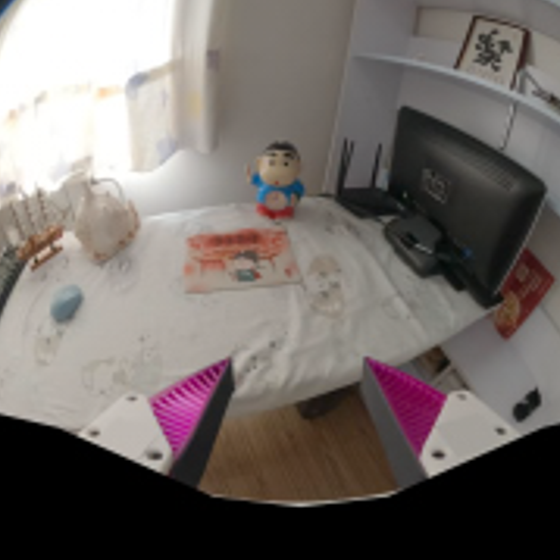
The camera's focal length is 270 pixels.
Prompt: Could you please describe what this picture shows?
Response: The picture shows a table covered with a pale patterned cloth beside a bright curtained window, holding a cartoon figurine, a reddish illustrated sheet, a black monitor and several small objects, with two gripper fingers in the foreground.

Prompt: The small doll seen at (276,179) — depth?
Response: approx. 26.2 inches

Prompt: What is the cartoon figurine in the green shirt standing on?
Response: The figurine's shirt is blue, not green, and it stands on the cloth-covered table.

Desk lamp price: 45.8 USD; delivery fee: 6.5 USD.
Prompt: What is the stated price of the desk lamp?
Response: 45.8 USD

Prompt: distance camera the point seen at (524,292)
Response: approx. 23.4 inches

